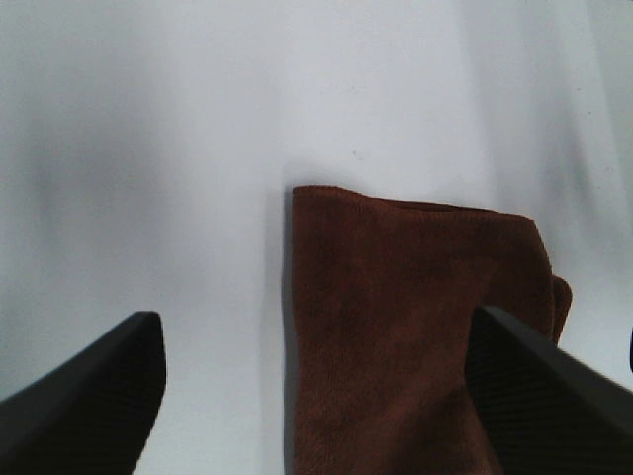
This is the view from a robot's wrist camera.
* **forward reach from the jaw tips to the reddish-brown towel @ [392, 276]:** 13.7 centimetres
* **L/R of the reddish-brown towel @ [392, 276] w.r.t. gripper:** Right
